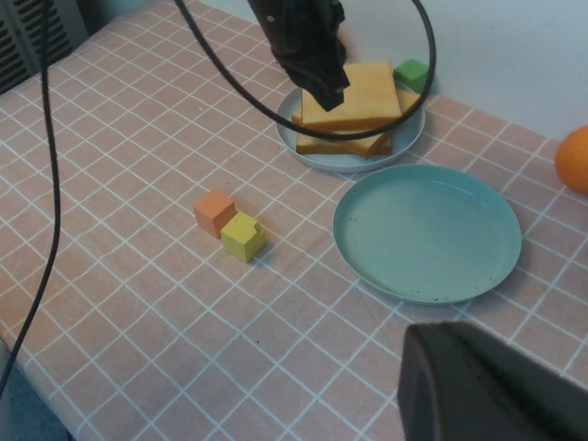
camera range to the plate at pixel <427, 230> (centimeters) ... 60.7
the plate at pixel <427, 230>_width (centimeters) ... 18.8
